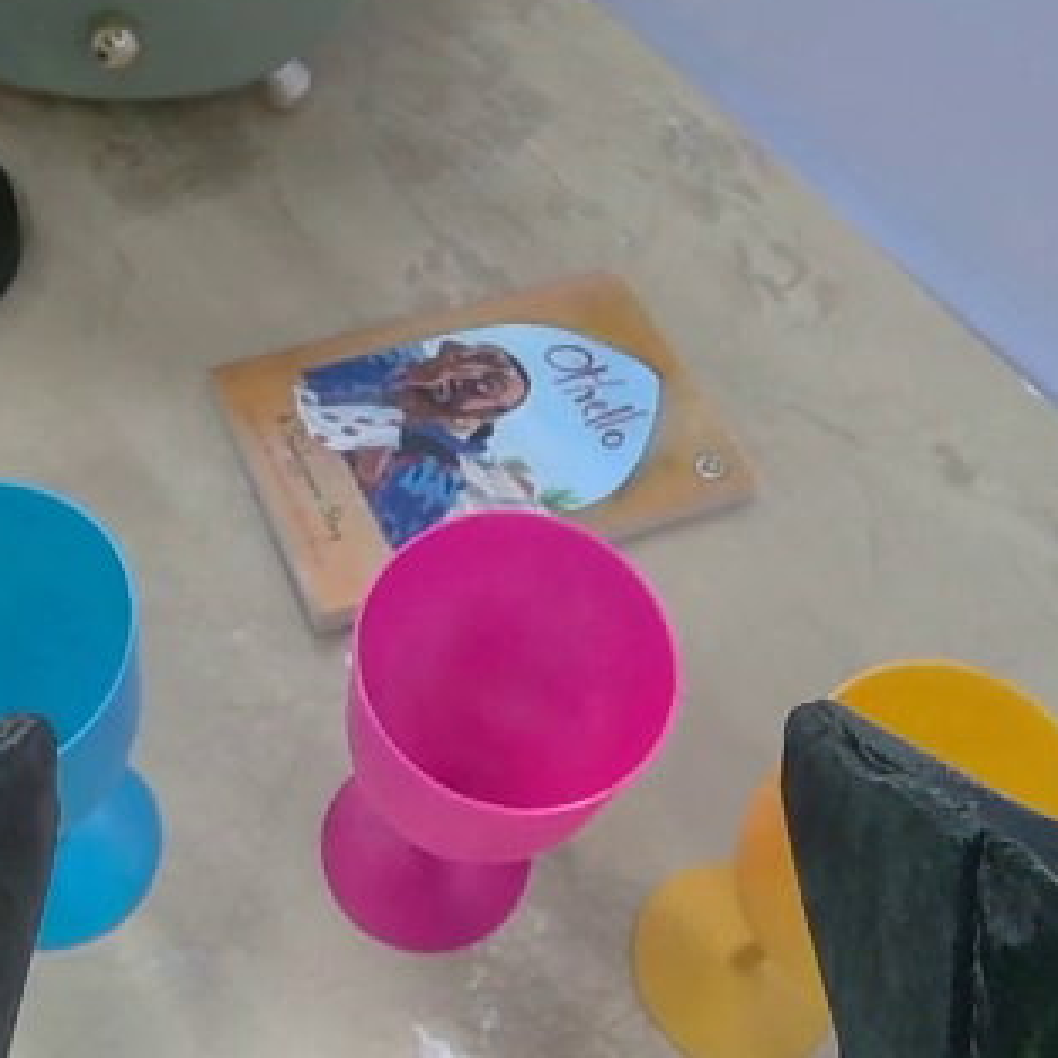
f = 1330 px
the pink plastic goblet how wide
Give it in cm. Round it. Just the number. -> 8
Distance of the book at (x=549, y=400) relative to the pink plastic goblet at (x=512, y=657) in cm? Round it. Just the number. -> 21
